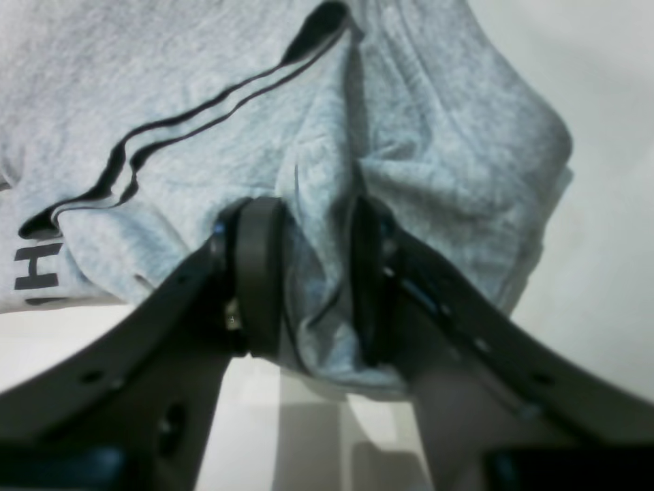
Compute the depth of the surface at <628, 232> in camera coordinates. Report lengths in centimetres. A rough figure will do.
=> Looks like 11 cm.
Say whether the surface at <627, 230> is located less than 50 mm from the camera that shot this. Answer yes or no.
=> no
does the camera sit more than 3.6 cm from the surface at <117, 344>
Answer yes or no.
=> yes
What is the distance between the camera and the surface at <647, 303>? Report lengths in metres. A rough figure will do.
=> About 0.11 m.
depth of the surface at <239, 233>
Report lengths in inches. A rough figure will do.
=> I'd say 4 in.
